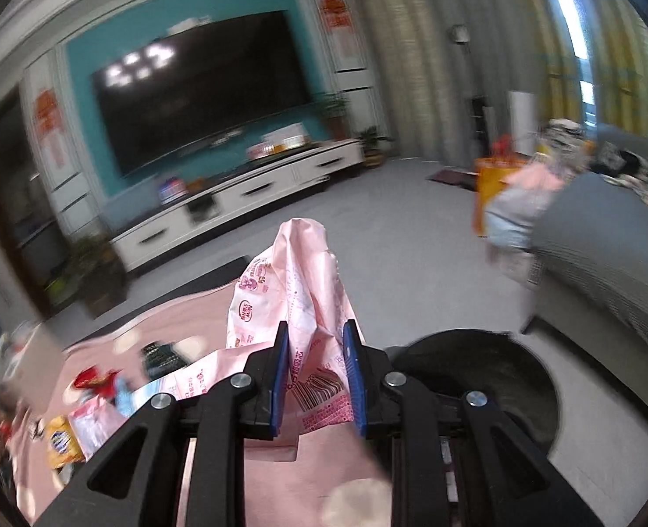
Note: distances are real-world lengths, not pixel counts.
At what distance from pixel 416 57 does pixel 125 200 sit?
2.48m

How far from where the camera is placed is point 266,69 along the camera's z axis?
5.495 feet

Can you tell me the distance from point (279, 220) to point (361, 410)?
71.24 inches

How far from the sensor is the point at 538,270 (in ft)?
2.33

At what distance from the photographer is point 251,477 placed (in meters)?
0.21

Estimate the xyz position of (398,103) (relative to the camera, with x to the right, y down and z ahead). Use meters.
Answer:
(0.690, -1.459, 2.102)

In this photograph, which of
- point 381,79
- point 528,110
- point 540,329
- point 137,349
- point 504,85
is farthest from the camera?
point 381,79

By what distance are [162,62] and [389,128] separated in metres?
2.10

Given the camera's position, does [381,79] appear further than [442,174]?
Yes

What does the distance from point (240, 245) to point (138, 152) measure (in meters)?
1.08

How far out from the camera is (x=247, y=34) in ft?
4.83

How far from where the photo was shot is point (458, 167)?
191.7cm

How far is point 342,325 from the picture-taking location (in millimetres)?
115

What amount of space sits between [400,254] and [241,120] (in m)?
1.55

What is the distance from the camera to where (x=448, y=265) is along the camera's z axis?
3.359 ft

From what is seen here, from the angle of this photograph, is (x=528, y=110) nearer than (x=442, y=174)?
Yes

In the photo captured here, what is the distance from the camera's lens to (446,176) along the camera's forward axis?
178.5 cm

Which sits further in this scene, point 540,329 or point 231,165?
point 231,165

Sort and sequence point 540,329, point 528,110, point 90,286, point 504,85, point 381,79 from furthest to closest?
point 381,79 > point 90,286 > point 504,85 > point 528,110 > point 540,329

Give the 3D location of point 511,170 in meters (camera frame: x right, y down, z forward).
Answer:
(0.806, -0.397, 0.905)

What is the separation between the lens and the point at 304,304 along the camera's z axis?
0.11 metres

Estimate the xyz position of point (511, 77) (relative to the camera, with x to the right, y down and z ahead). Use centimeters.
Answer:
(117.3, -115.0, 106.7)

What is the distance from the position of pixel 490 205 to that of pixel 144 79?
88.68 inches
